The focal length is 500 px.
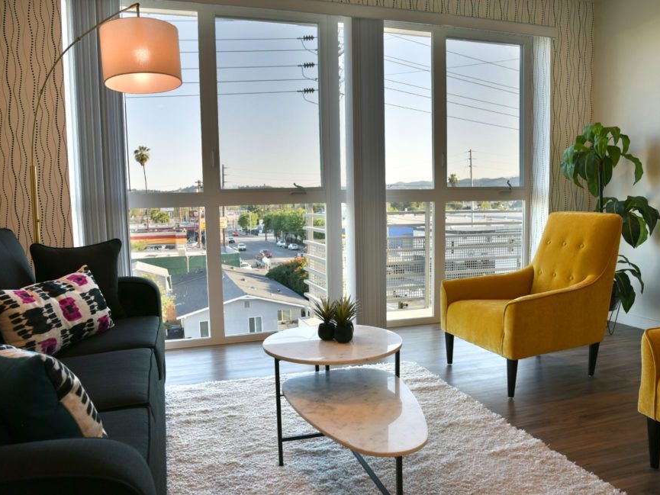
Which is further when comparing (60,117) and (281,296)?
(281,296)

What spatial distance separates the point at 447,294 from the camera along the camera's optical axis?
326 cm

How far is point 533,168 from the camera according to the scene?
4654mm

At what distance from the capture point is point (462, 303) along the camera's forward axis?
3177 mm

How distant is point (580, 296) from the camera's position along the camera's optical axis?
2.87m

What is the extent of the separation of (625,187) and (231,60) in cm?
349

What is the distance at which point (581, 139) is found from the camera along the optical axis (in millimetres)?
4092

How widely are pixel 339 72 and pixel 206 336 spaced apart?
7.68 feet

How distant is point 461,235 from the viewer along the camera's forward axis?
4497 mm

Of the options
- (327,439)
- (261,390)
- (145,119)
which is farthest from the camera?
(145,119)

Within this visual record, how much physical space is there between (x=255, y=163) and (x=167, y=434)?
2198 millimetres

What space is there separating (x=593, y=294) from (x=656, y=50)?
8.00ft

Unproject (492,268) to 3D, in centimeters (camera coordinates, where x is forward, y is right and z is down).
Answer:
(464, 150, 20)

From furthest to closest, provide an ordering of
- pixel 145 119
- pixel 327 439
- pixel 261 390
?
pixel 145 119, pixel 261 390, pixel 327 439

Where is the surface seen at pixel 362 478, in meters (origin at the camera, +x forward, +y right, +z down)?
(1.97, 0.13, 0.90)

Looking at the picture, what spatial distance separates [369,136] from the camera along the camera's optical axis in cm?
401

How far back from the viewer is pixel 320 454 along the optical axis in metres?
2.17

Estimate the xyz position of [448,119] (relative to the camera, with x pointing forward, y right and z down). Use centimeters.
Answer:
(440, 104, -112)

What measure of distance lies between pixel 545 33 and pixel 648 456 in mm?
3702

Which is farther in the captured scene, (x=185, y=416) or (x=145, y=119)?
(x=145, y=119)

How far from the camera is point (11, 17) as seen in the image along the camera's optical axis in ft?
10.7

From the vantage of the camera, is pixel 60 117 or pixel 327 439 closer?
pixel 327 439

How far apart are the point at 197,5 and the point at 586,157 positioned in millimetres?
3235
